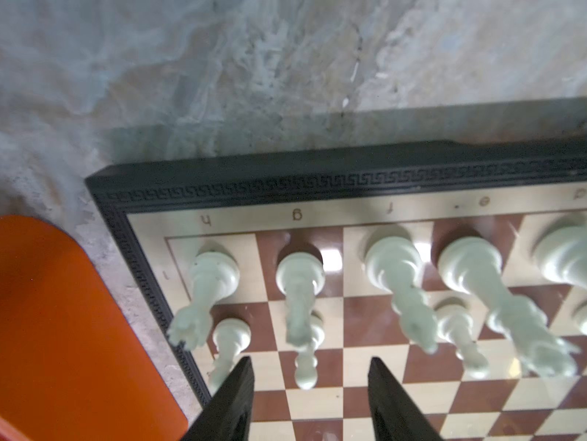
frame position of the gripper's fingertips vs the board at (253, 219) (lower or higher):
Lower.
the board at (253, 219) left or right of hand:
Left.
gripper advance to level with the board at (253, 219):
1.5 cm.
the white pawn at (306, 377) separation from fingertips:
1.1 cm.
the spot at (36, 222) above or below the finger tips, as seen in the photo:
Above.
